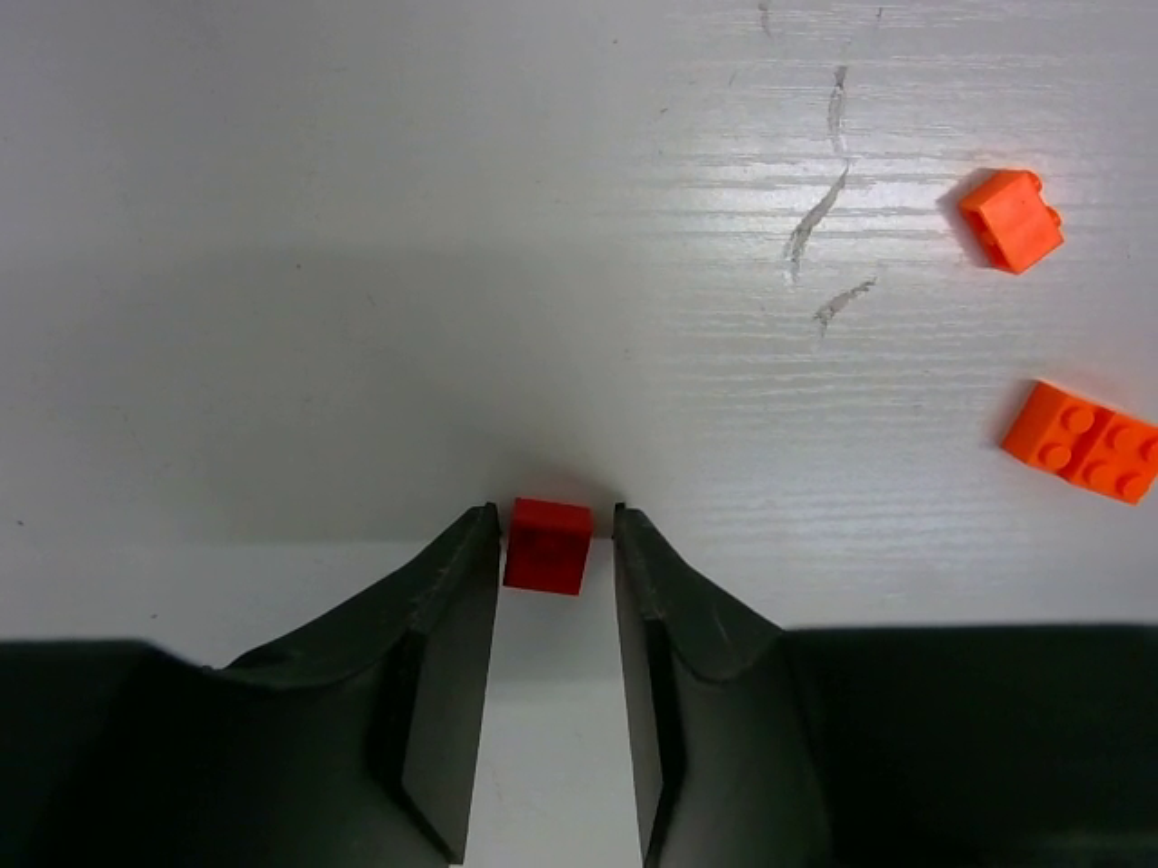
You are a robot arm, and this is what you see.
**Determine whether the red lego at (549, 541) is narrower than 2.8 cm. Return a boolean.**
True

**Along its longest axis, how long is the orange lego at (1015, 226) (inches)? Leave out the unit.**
0.7

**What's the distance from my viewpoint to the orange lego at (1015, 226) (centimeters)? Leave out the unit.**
12.5

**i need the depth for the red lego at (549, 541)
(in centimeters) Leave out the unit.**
14.4

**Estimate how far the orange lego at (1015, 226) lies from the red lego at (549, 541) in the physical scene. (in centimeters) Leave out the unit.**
10.4

